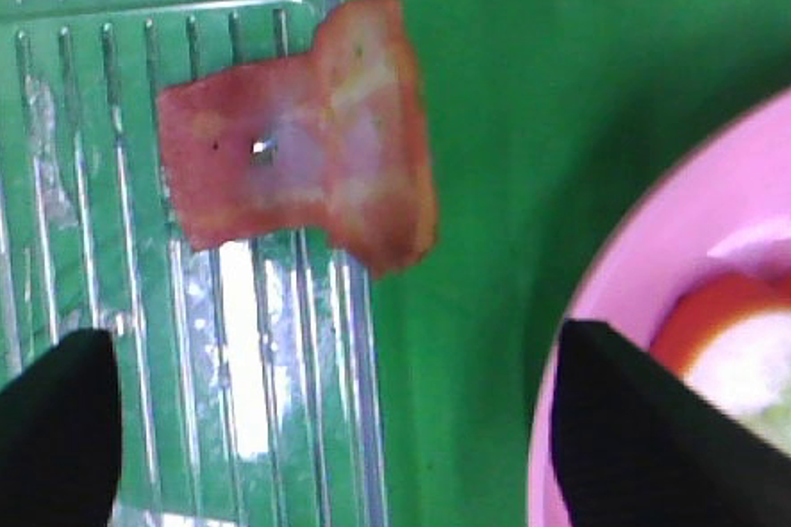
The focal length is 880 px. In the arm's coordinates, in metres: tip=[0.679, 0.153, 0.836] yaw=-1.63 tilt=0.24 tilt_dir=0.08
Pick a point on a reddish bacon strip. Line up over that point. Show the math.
Reddish bacon strip: pixel (302, 133)
Spot straight below the gripper: (337, 230)
Offset right in the image: about -0.009 m
Offset up in the image: about 0.023 m
Image right, in the arm's axes = (cos(yaw), sin(yaw)) = (cos(-1.63), sin(-1.63)) = (-0.059, -0.998)
Image up, in the arm's axes = (-sin(yaw), cos(yaw)) = (0.998, -0.059)
Move = offset right * image right + offset up * image up = -0.009 * (-0.059, -0.998) + 0.023 * (0.998, -0.059) = (0.023, 0.008) m
Goal = tip + move = (0.679, 0.153) + (0.023, 0.008) = (0.702, 0.161) m
Distance to move = sqrt(0.023^2 + 0.008^2) = 0.024 m
Lined up to begin with (within 0.02 m)? 0.024 >= 0.02, so no
